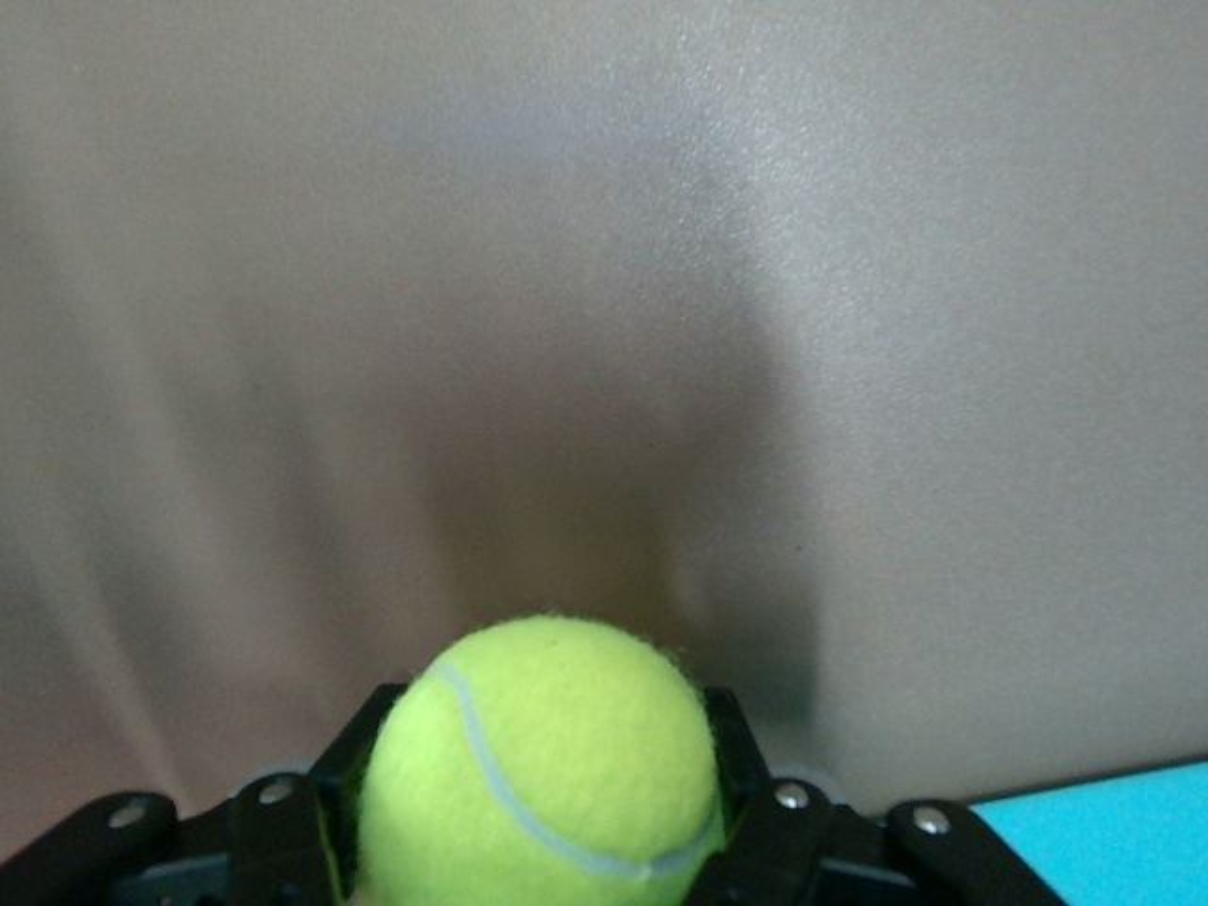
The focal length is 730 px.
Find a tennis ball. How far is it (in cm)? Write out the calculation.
Pixel: (542, 772)
Opposite edges: (370, 760), (714, 760)
Apparent span = 714 - 370 = 344 px
True span ~ 5.7 cm
Distance = focal length * true span / apparent span = 730 * 5.7 / 344 = 12.1 cm
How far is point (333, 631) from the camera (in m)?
0.160
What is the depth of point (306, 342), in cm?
14.6
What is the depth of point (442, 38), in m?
0.132
